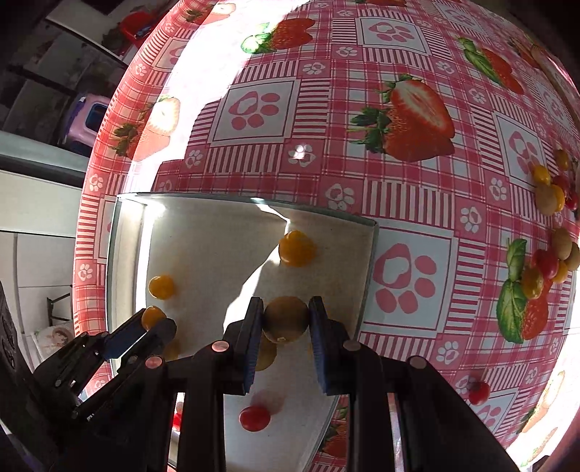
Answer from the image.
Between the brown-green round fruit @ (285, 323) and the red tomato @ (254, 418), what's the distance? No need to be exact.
4 in.
